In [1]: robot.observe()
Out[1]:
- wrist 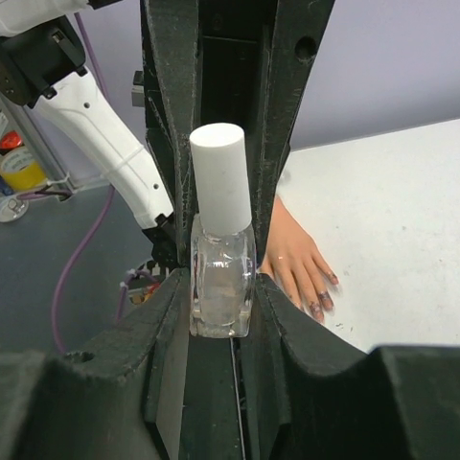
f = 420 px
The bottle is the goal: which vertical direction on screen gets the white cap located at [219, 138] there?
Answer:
down
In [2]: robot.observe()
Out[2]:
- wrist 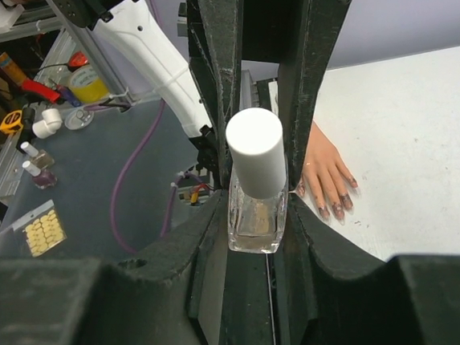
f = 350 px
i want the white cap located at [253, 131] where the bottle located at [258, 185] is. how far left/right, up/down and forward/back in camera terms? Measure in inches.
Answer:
0.0 in to the right, then 0.6 in down, then 0.5 in forward
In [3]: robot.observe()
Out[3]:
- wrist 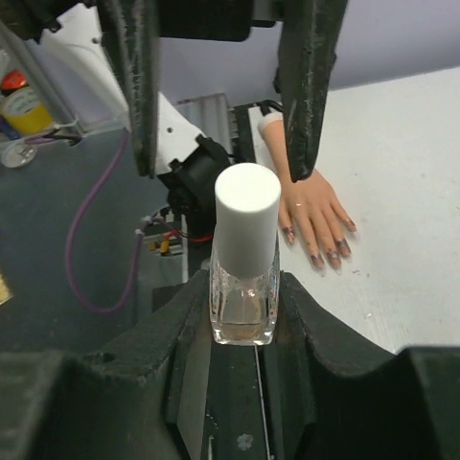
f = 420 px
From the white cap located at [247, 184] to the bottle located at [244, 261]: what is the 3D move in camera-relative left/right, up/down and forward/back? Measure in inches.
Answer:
0.0 in to the left, then 0.7 in down, then 0.5 in forward
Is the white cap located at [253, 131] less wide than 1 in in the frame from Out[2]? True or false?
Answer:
true
